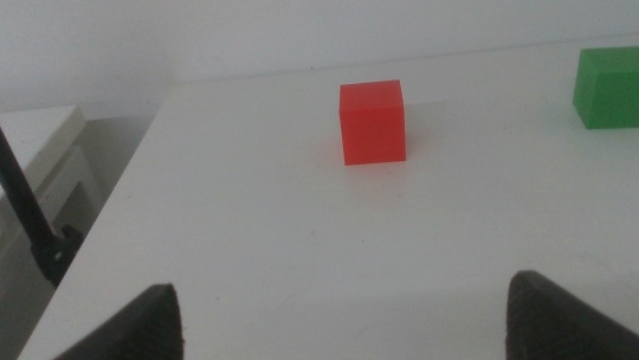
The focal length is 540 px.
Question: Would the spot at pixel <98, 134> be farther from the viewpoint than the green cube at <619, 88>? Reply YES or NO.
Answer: YES

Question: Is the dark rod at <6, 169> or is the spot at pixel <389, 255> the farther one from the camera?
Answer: The dark rod at <6, 169>

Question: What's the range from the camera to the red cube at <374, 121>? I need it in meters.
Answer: 0.426 m

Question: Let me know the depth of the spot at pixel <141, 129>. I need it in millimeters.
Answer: 663 mm

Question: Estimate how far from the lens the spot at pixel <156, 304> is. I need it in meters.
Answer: 0.104 m

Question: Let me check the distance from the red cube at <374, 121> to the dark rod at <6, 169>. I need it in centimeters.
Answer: 29.3 cm

